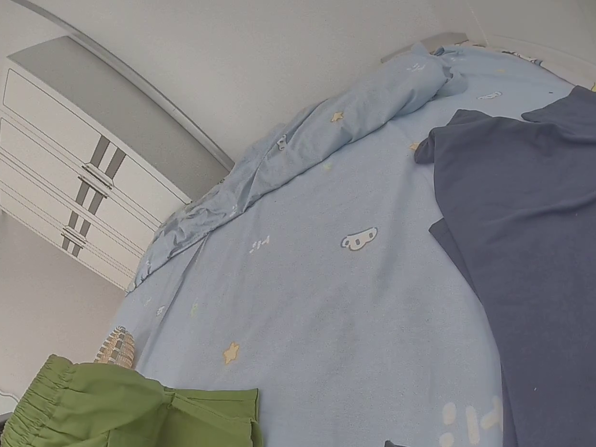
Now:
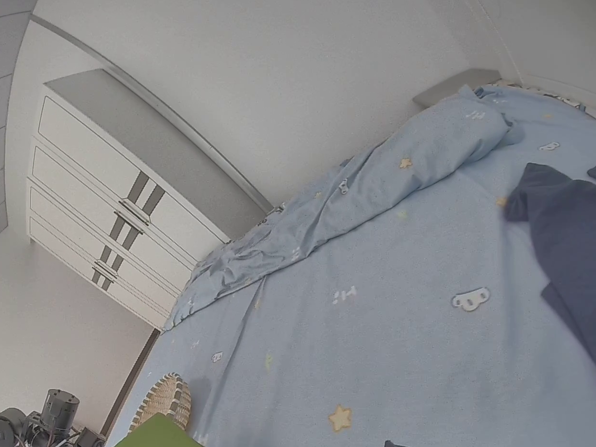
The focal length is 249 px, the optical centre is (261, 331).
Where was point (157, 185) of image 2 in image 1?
[118, 148]
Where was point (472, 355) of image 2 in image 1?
[345, 290]
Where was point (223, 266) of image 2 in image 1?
[176, 226]
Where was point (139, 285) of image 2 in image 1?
[106, 248]
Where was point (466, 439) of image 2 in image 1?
[323, 370]
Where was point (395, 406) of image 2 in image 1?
[271, 340]
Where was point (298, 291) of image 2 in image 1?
[229, 244]
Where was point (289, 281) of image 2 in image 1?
[225, 236]
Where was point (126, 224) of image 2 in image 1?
[91, 188]
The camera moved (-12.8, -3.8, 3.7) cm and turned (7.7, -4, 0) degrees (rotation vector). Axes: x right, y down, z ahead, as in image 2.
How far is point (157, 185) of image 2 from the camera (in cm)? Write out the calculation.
Same point in image 1: (118, 148)
Lens distortion: too large to triangulate
Depth ~ 120.1 cm
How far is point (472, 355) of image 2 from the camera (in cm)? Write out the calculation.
Same point in image 1: (345, 290)
Lens distortion: too large to triangulate
Depth ~ 23.2 cm
